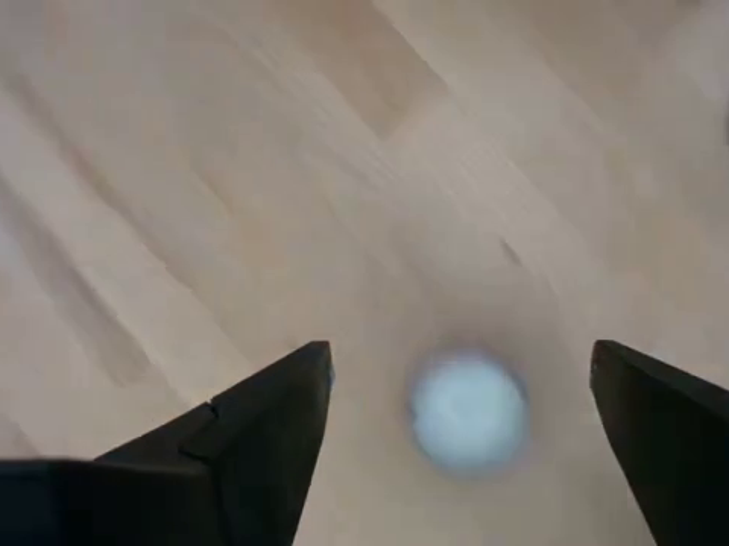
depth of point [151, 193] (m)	0.306
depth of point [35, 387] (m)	0.321
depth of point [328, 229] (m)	0.283
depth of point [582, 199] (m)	0.253
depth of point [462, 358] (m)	0.265
